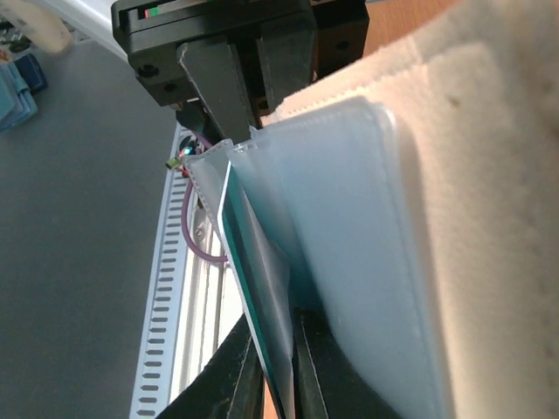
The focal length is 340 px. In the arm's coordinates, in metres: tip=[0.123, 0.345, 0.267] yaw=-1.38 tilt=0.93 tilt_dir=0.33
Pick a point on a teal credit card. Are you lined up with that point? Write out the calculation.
Teal credit card: at (260, 270)
Going straight down, the gripper lands at: (279, 328)
Offset right in the picture ≈ -0.001 m
Offset up in the picture ≈ 0.010 m
Picture right, in the arm's axes = (cos(yaw), sin(yaw)) = (cos(-1.38), sin(-1.38)) = (0.190, -0.982)
Picture up, in the arm's axes = (-sin(yaw), cos(yaw)) = (0.982, 0.190)
Move = offset right · picture right + offset up · picture up = -0.001 · (0.190, -0.982) + 0.010 · (0.982, 0.190) = (0.010, 0.003) m
Target = tip + move = (0.123, 0.345) + (0.010, 0.003) = (0.133, 0.348) m
Distance to move = √(0.010² + 0.003²) = 0.010 m
Lined up (within 0.02 m)? 0.010 < 0.02, so yes
